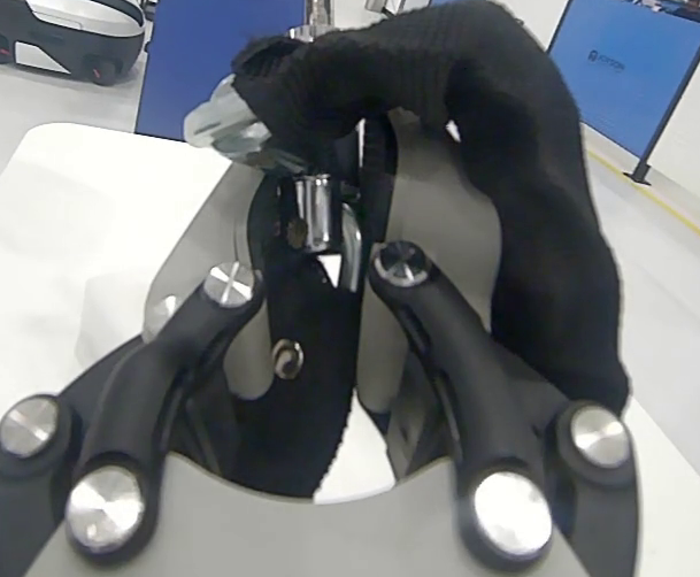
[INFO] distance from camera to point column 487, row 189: 9.2 cm
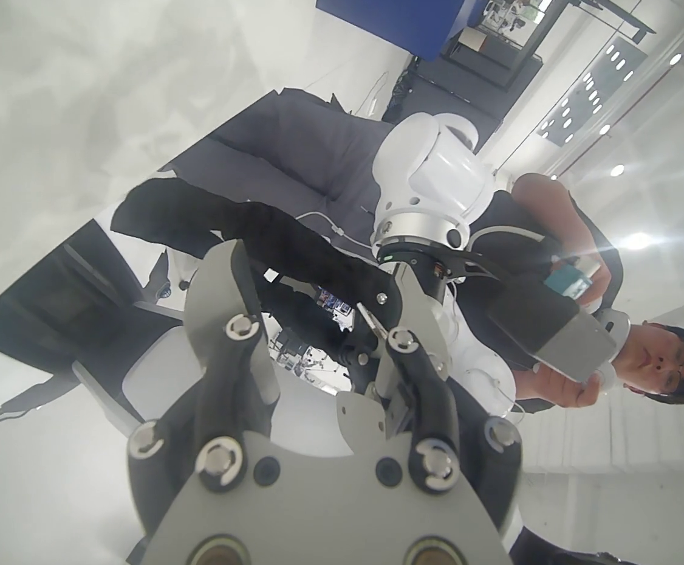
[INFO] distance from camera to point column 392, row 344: 9.4 cm
